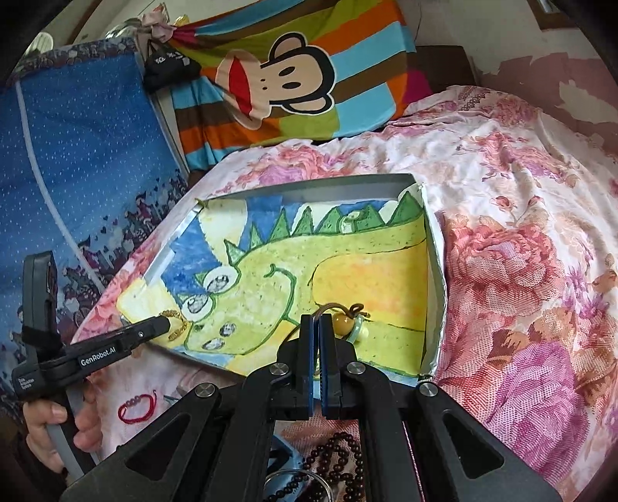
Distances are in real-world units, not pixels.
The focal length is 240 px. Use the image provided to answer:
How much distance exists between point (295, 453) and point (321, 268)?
0.175 m

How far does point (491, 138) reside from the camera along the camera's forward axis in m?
0.443

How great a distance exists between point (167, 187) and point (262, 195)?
3.361 feet

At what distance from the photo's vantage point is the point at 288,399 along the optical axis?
0.068 meters

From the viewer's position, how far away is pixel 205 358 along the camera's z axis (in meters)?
0.177

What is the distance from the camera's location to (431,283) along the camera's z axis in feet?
0.569

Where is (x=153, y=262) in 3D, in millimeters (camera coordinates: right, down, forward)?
(-234, 3, 300)

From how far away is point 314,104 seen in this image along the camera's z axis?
1.054 m

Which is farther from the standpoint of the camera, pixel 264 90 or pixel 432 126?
pixel 264 90

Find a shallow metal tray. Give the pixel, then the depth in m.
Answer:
(435,294), 0.163 m

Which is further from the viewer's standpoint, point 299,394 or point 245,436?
point 299,394

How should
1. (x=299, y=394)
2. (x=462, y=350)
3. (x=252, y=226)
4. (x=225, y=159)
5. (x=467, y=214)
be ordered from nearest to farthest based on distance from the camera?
(x=299, y=394), (x=462, y=350), (x=467, y=214), (x=252, y=226), (x=225, y=159)

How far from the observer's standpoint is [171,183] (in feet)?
3.542

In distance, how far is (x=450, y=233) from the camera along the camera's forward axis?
22.0 centimetres

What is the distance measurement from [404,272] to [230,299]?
182 mm

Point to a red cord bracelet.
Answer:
(137, 406)

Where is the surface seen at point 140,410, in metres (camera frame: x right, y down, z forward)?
(-0.180, 0.159, 0.164)

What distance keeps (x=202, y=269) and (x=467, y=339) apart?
0.311 m

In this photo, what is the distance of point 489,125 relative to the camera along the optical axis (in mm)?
520
